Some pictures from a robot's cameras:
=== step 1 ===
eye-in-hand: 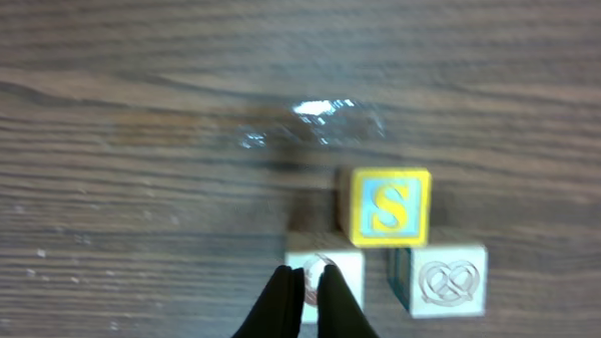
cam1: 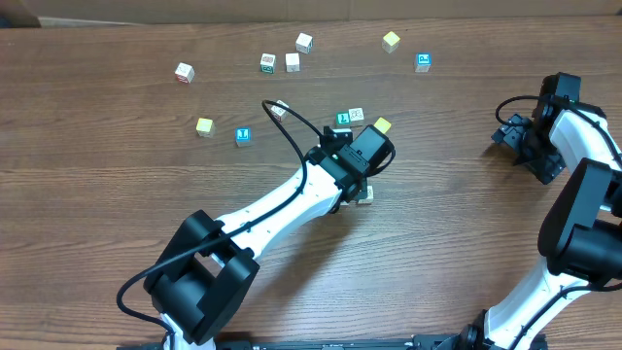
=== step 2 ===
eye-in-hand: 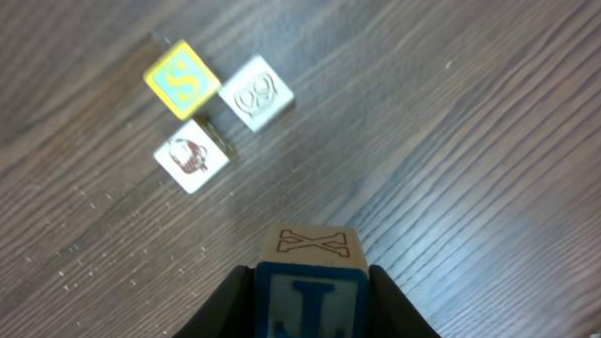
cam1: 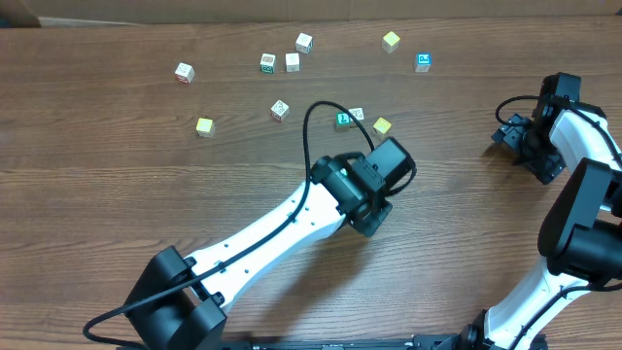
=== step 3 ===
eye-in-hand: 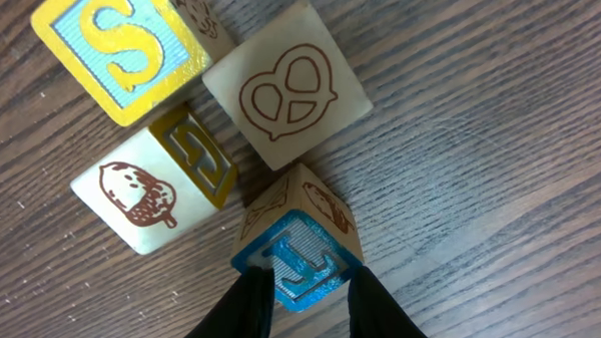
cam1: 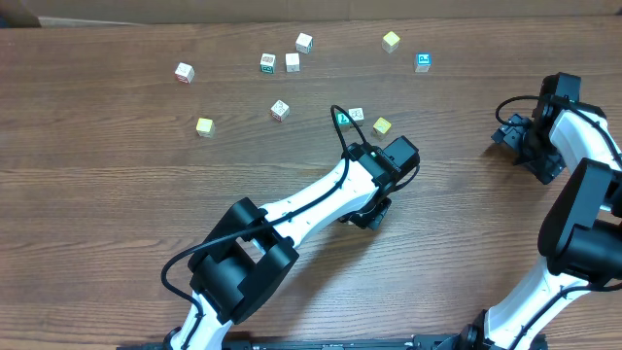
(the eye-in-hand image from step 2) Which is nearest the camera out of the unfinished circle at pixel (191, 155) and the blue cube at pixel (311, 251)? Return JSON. {"value": "blue cube"}
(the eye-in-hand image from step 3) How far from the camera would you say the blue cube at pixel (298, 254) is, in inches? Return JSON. {"value_in": 3.7}
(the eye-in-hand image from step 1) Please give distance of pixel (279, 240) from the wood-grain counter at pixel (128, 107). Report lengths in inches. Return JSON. {"value_in": 3.7}
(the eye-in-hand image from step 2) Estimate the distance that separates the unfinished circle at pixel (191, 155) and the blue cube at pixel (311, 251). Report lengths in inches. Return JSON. {"value_in": 4.4}
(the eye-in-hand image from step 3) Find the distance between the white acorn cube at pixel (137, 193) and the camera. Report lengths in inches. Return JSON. {"value_in": 3.5}
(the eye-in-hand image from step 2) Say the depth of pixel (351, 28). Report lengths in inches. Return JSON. {"value_in": 7.7}
